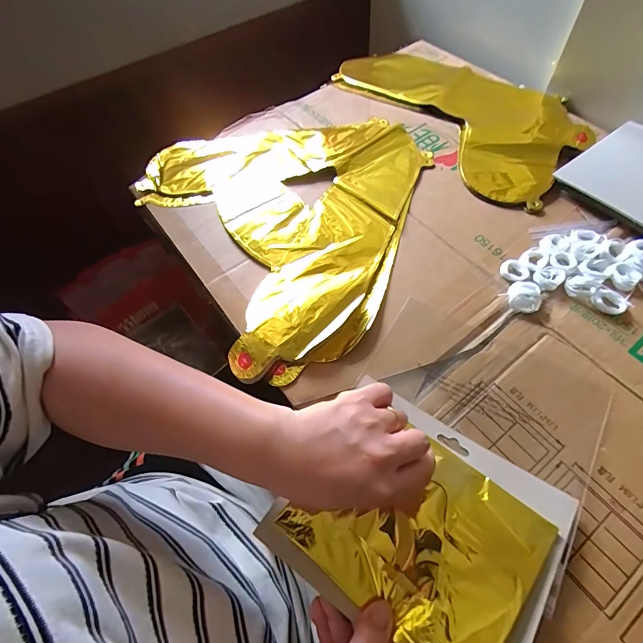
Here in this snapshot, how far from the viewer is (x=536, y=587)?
10.24 inches

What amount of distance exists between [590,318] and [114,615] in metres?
0.459

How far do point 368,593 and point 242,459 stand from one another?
13.9 centimetres

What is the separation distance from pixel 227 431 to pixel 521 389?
0.265 metres

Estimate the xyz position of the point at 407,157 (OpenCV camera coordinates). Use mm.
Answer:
(118, -226, 520)

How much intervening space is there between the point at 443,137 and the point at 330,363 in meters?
0.396

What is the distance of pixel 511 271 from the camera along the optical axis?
0.411 meters

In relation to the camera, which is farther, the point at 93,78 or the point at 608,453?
the point at 93,78

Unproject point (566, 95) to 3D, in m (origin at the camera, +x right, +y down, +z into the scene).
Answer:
(0.377, -0.347, 0.580)

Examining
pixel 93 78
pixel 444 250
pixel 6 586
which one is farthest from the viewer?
pixel 93 78

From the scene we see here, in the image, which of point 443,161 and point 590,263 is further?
point 443,161

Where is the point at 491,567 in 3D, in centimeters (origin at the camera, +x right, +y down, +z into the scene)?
(11.9, 17.3, 26.5)

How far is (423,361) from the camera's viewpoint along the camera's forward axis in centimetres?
36.9

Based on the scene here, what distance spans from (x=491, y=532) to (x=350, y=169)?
1.416 ft

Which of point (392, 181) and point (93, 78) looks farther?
point (93, 78)

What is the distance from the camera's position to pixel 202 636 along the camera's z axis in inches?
10.80

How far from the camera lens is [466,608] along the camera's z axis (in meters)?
0.256

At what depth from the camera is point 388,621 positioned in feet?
0.854

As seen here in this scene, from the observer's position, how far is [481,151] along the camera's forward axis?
518mm

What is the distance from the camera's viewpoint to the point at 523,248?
1.409ft

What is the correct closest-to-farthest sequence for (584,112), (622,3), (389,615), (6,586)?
(6,586), (389,615), (622,3), (584,112)

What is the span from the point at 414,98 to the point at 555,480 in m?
0.563

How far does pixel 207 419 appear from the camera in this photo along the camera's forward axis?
0.845 ft
